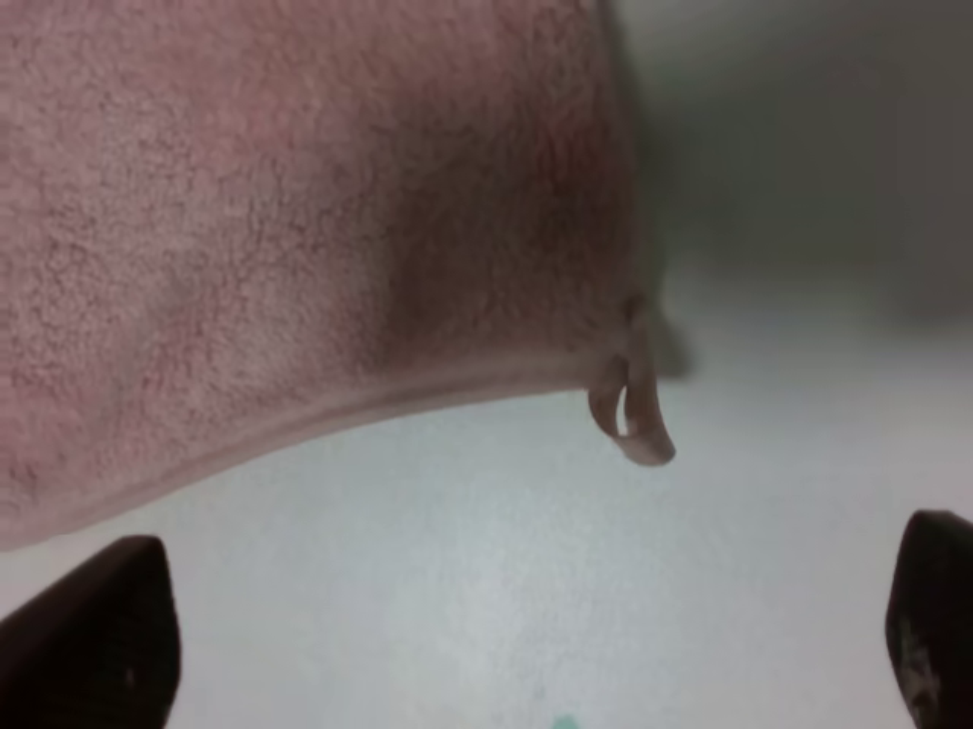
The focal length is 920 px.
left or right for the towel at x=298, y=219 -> left
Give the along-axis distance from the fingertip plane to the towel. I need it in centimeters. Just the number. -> 7.3
